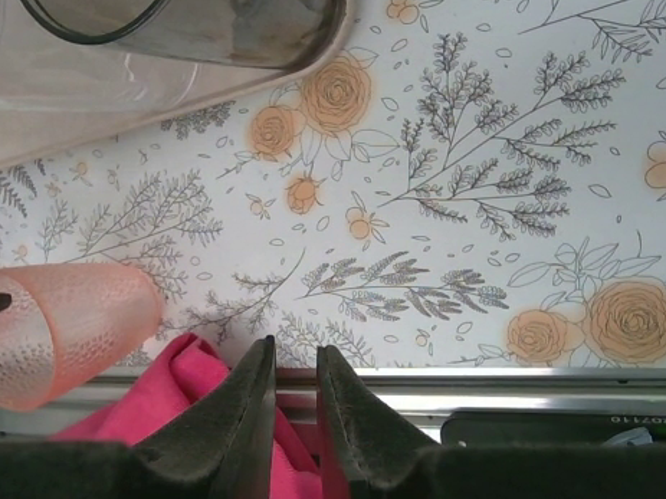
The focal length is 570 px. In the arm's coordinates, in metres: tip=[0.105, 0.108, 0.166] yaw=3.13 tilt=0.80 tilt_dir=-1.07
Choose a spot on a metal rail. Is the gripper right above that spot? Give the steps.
Metal rail: pixel (515, 397)
Where the gripper would land: (439, 268)
Offset right in the image ≈ 0.041 m
Offset up in the image ≈ -0.063 m
Image right, in the arm's axes = (cos(yaw), sin(yaw)) = (cos(3.13), sin(3.13)) = (-1.000, 0.012)
Image up, in the arm's axes = (-sin(yaw), cos(yaw)) = (-0.012, -1.000)
Move = offset right × image right + offset up × image up = 0.041 × (-1.000, 0.012) + (-0.063) × (-0.012, -1.000) = (-0.040, 0.063) m
New position = tip + move = (0.105, 0.108) + (-0.040, 0.063) = (0.065, 0.171) m
Distance to move = √((-0.040)² + 0.063²) = 0.075 m
Lined up (within 0.02 m)? 0.075 ≥ 0.02, so no
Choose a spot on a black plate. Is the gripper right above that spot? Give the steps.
Black plate: pixel (601, 429)
Where the gripper would land: (439, 268)
Offset right in the image ≈ 0.081 m
Offset up in the image ≈ -0.069 m
Image right, in the arm's axes = (cos(yaw), sin(yaw)) = (cos(3.13), sin(3.13)) = (-1.000, 0.012)
Image up, in the arm's axes = (-sin(yaw), cos(yaw)) = (-0.012, -1.000)
Move = offset right × image right + offset up × image up = 0.081 × (-1.000, 0.012) + (-0.069) × (-0.012, -1.000) = (-0.080, 0.070) m
New position = tip + move = (0.105, 0.108) + (-0.080, 0.070) = (0.025, 0.178) m
Distance to move = √((-0.080)² + 0.070²) = 0.106 m
Lined up (within 0.02 m)? 0.106 ≥ 0.02, so no
